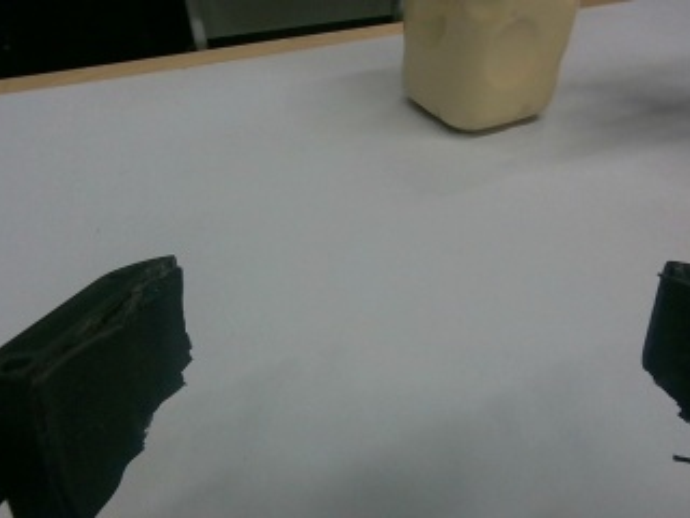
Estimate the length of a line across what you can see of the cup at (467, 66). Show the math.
Physical size ≈ 9.5 cm
Endpoints: (404, 66), (559, 66)
Size in the image = 559 - 404 = 155 px
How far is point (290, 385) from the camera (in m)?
0.162
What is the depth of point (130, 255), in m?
0.210
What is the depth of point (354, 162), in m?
0.270
